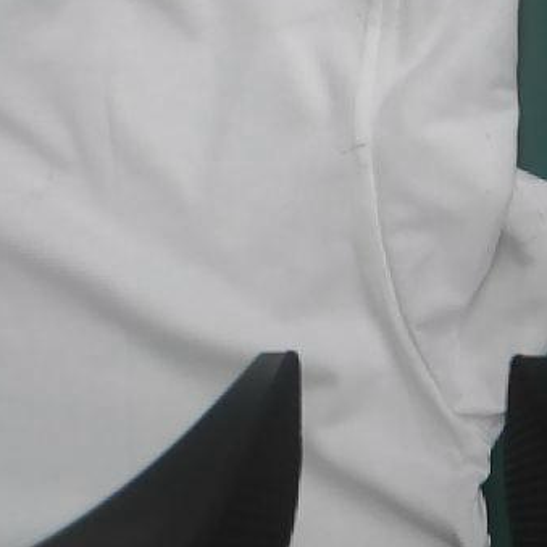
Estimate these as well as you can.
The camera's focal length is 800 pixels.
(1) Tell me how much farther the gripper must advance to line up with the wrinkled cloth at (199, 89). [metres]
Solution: 0.227 m.
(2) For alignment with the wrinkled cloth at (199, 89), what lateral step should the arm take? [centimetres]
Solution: 8.4 cm left or so.
